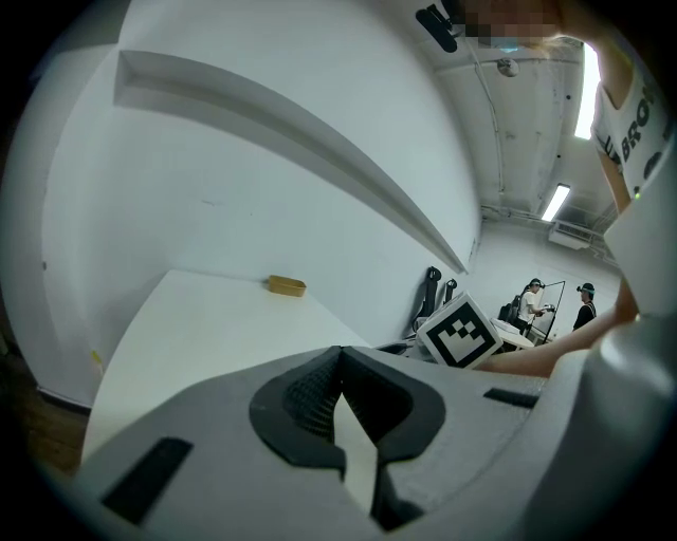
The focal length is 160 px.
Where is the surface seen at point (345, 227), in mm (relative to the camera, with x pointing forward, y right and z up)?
(928, 34, 248)

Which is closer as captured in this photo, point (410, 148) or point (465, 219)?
point (410, 148)

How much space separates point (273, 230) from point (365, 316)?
39.58 inches

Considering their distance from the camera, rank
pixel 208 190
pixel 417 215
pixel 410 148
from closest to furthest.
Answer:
1. pixel 208 190
2. pixel 410 148
3. pixel 417 215

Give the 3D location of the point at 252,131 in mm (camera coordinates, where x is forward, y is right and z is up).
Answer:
(487, -360, 571)

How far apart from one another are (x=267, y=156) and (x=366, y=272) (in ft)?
3.058

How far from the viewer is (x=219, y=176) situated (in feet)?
1.572

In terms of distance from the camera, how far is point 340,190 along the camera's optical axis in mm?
834

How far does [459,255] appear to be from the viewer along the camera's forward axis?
2298 mm

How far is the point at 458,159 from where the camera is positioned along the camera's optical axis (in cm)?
147.2

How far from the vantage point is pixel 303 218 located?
2.468 feet

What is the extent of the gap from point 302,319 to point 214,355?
0.974ft

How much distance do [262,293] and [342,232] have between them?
553 millimetres

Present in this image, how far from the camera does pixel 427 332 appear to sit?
0.141 metres

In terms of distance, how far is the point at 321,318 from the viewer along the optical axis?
567mm

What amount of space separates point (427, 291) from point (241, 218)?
1.982m

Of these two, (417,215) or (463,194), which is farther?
(463,194)

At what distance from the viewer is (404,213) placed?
1257mm

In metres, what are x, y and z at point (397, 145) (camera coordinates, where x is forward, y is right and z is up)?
(0.789, 0.347, 0.749)

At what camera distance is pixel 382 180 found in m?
0.878

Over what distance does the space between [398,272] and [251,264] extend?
1.241 meters

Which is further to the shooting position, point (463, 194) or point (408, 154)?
point (463, 194)

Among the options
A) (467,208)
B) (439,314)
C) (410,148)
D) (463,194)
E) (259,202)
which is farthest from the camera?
(467,208)
